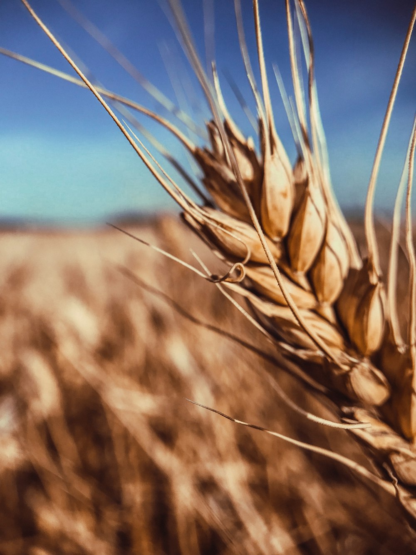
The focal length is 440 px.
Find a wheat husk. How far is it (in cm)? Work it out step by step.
Position in the image: (276, 193)
Endpoints: (261, 128), (278, 239)
Size in the image = √((278 - 261)² + (239 - 128)²) = 112 px
Real size ≈ 1.0 cm
Depth = focal length · real size / size in the image = 440 · 1.0 / 112 = 3.9 cm
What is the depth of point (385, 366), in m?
0.04
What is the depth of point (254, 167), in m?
0.04
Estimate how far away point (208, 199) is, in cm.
4.1
